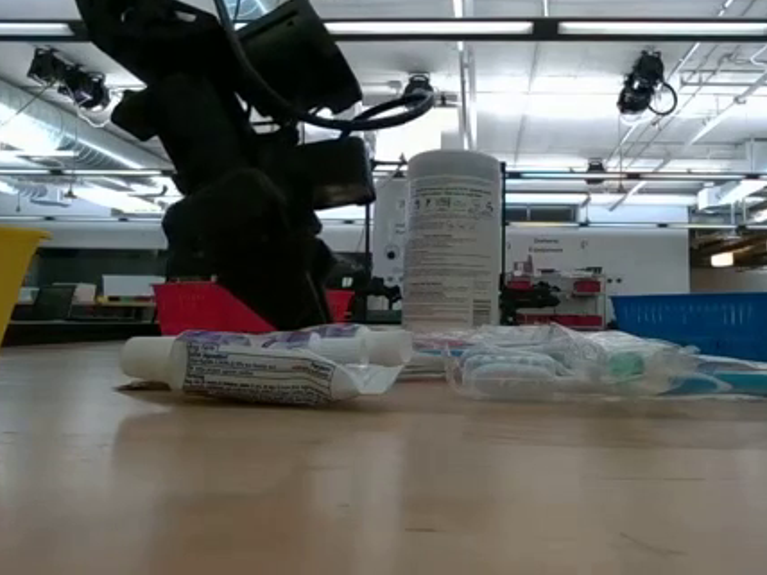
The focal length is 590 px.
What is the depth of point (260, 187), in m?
0.285
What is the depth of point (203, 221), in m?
0.281
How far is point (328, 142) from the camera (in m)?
0.363
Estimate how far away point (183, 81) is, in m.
0.366
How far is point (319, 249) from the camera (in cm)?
45.4
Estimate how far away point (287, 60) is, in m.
0.368
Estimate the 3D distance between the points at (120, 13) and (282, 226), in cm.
17.0
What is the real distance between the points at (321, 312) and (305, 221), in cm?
7.9
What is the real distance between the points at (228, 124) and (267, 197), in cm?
11.1
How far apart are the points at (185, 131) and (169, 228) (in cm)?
10.5
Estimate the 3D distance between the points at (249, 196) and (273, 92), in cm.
11.5
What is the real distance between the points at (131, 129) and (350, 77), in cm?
14.8
